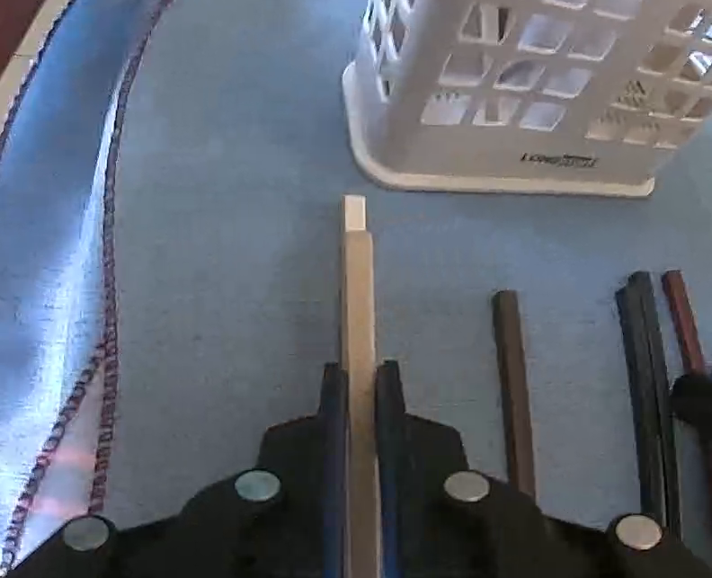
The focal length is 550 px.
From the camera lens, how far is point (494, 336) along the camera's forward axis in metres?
0.159

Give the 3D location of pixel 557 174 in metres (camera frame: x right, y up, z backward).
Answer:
(0.072, 0.040, -0.184)

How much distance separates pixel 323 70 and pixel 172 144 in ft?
0.212

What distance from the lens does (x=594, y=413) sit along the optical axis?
0.511 feet

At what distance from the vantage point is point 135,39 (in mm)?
155

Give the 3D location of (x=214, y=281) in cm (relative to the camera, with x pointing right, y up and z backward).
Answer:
(-3.7, 0.2, -14.2)

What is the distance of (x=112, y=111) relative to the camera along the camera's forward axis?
145 mm

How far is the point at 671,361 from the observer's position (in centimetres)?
16.9

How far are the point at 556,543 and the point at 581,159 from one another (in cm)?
14.4

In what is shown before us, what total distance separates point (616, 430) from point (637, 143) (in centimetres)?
9.7

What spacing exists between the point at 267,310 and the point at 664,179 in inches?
6.99

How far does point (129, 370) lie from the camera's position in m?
0.124

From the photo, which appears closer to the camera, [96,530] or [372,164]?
[96,530]

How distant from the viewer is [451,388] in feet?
0.488

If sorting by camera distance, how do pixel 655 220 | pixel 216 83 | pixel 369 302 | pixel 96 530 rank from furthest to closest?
pixel 655 220 → pixel 216 83 → pixel 369 302 → pixel 96 530

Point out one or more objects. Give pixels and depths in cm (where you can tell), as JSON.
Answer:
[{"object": "blue cloth", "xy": [220, 166], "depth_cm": 15.5}, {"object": "dark brown chopstick", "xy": [514, 384], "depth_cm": 15.0}, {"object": "red-brown chopstick", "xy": [697, 357], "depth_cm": 17.0}, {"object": "white slotted holder", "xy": [571, 22]}]

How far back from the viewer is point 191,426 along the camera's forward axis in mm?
124

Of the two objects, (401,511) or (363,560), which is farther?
(363,560)
